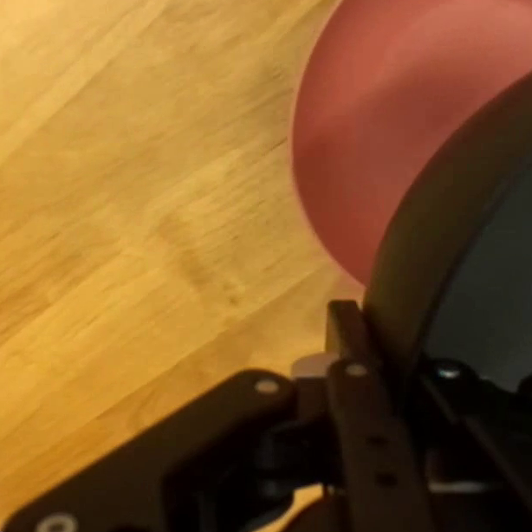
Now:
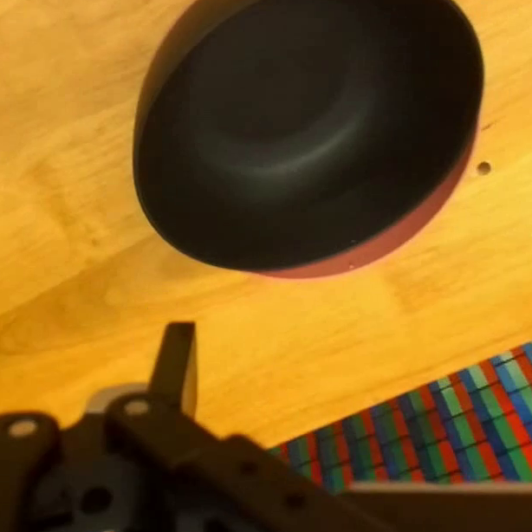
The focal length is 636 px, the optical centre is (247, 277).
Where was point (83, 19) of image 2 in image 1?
[205, 48]
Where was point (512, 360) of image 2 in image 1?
out of view
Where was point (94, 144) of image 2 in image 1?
[226, 188]
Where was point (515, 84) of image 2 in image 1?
out of view
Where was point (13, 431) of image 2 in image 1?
on the gripper
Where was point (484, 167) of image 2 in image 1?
out of view
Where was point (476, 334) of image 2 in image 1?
out of view
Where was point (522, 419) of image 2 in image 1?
out of view
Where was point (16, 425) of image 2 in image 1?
on the gripper
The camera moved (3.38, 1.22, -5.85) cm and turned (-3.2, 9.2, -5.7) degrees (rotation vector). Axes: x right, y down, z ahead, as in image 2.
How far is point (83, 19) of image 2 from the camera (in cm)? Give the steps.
Match in image 1: (205, 48)
Lens distortion: small
With the camera's turn undone = (205, 48) rotated by (3.2, -9.2, 5.7) degrees = (125, -7)
Parallax in x = 125 - 83 = 42 px
Pixels from centre = 125 - 247 = -122 px
Depth = (focal length · move right - pixels from centre · move ahead) / parallax = (636 · 3.38 - (-122) · (-5.85)) / 42 = (2149.68 - 713.7) / 42 = 1435.98 / 42 = 34.2 cm
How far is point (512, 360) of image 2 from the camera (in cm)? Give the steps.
Match in image 1: out of view, so can't triangulate
Depth by eye ≈ 76.4 cm
